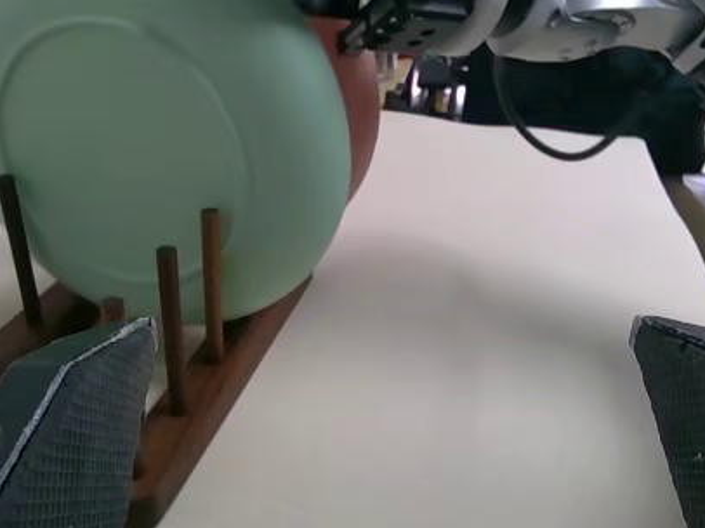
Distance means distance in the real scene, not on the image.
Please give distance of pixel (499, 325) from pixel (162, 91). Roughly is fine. 225 mm
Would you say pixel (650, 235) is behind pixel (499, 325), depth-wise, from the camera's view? Yes
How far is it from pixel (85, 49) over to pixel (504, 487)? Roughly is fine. 245 mm
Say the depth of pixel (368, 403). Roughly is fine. 325 mm
